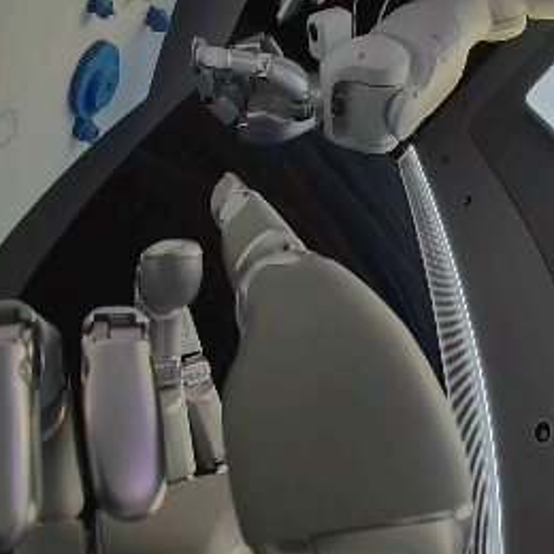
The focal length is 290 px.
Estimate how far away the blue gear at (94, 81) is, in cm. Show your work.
Actual size ≈ 6.1 cm
Endpoints: (76, 118), (113, 45)
Apparent size = √((113 − 76)² + (118 − 45)²) = 82 px
Depth = focal length × actual size / apparent size = 290 × 6.1 / 82 = 21.6 cm
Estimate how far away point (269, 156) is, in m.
1.204
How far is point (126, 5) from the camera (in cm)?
19.4
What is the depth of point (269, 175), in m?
1.143
